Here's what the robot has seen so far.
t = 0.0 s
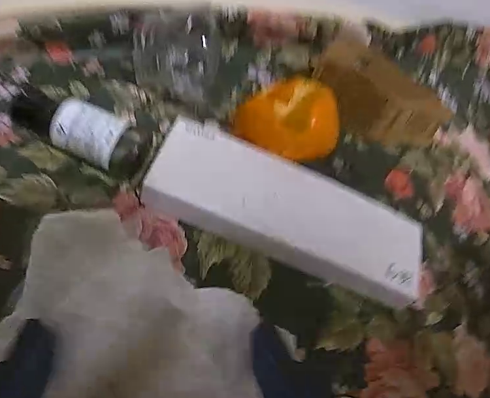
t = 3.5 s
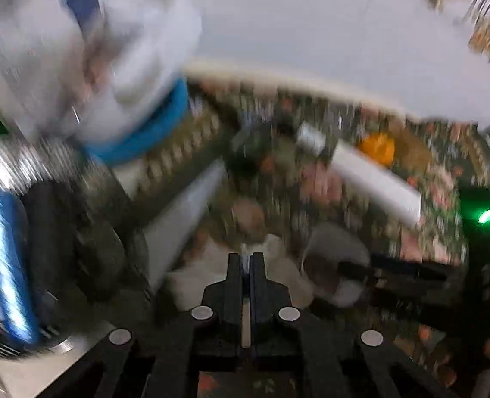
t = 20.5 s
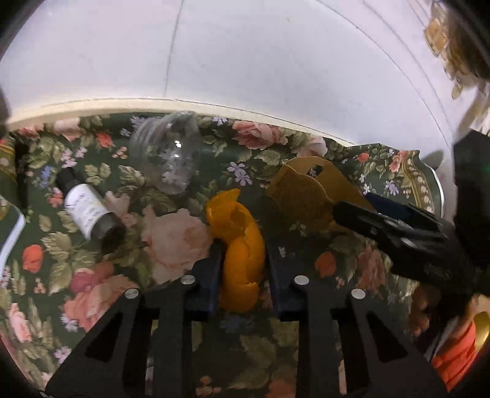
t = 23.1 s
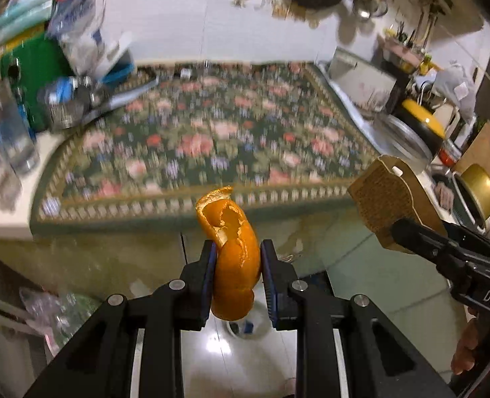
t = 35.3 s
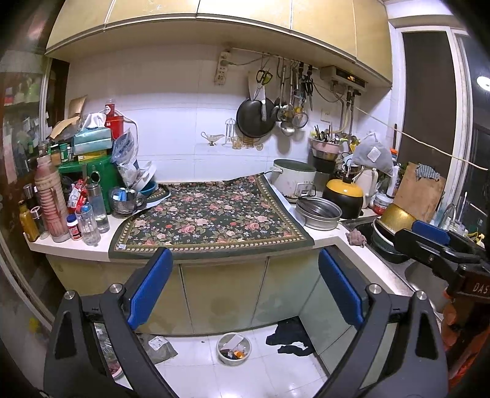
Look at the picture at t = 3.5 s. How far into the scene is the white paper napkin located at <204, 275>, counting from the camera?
About 0.226 m.

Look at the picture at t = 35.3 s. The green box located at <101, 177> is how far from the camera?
About 0.567 m.

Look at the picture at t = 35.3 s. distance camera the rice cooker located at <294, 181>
About 0.875 m.

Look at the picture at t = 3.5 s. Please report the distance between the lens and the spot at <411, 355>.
About 0.212 m.

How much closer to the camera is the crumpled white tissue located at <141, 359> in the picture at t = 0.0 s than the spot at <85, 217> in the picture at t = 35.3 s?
0.348 m.

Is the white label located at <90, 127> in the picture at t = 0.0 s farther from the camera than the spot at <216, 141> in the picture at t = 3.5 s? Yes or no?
No.

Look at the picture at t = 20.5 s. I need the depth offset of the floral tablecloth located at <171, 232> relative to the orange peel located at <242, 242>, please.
About 0.025 m.

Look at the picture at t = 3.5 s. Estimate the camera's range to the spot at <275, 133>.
About 0.350 m.

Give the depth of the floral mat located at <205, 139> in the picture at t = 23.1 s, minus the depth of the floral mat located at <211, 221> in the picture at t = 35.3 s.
-0.406 m.

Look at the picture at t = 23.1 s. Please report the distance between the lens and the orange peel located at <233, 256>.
About 0.098 m.

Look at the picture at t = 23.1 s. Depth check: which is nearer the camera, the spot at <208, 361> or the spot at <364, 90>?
The spot at <364, 90>.

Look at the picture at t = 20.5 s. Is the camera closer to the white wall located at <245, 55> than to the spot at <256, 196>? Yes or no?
Yes.

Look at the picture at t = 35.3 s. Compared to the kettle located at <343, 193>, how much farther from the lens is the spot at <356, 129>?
About 0.252 m.

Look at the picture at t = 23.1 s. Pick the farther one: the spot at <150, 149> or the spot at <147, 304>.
The spot at <150, 149>.

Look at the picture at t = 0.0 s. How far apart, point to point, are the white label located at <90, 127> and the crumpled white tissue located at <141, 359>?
About 0.123 m.

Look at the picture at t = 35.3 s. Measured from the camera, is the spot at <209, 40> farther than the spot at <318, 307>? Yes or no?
No.

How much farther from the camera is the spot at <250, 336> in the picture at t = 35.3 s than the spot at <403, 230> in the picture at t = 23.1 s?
0.795 m.

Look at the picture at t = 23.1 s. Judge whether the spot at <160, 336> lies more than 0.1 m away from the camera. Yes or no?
No.

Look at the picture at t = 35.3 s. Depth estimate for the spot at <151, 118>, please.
About 0.789 m.

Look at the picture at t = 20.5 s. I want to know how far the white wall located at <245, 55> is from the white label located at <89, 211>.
About 0.157 m.

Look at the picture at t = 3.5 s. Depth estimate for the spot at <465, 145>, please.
About 0.422 m.

